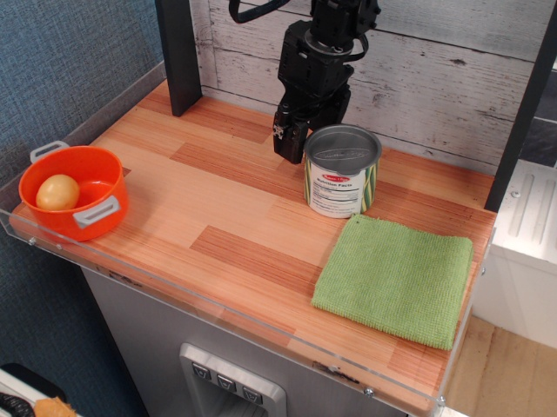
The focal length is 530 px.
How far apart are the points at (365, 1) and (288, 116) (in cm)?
10.8
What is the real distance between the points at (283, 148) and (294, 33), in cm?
10.1
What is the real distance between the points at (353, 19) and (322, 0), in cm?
2.8
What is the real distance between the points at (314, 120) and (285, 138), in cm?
6.1
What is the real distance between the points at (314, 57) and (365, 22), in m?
0.05
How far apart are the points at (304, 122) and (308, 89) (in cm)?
2.9
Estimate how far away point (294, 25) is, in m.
0.43
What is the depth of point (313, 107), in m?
0.46
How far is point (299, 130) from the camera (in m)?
0.44
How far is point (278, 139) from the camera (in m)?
0.47
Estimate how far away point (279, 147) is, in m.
0.48
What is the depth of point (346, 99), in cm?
48.6
